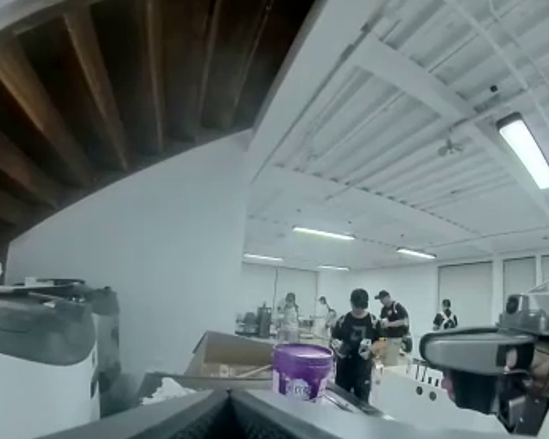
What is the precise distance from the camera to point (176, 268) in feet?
4.878

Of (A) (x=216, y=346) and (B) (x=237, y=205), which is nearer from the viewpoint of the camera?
(A) (x=216, y=346)

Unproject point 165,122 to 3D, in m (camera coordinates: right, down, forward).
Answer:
(-0.670, -0.655, 1.450)

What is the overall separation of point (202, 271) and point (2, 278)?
1441mm

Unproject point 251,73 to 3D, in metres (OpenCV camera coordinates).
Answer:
(-0.115, -0.936, 1.481)

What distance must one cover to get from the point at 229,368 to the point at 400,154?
7.847 feet

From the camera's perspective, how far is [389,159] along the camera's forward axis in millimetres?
2426

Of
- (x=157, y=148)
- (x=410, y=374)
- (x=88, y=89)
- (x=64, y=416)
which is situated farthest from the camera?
(x=410, y=374)

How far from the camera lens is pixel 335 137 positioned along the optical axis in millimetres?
2196

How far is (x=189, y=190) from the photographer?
1.657 m

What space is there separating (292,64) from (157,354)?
1910 millimetres

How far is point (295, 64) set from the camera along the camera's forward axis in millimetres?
1237

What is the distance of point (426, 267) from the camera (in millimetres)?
4959

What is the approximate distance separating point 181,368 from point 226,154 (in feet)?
5.310

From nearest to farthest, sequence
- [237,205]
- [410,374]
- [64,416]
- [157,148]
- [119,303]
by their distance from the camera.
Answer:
[64,416], [119,303], [157,148], [237,205], [410,374]

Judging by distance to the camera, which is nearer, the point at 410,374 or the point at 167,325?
the point at 167,325

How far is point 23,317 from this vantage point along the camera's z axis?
0.942 feet

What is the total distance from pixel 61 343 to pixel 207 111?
161.7 cm

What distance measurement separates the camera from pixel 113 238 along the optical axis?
4.416 feet

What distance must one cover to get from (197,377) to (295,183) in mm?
2560

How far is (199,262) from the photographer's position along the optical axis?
5.162 feet

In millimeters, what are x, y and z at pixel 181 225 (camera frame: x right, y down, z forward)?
(-633, 29, 1575)

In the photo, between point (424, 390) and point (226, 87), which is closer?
point (226, 87)
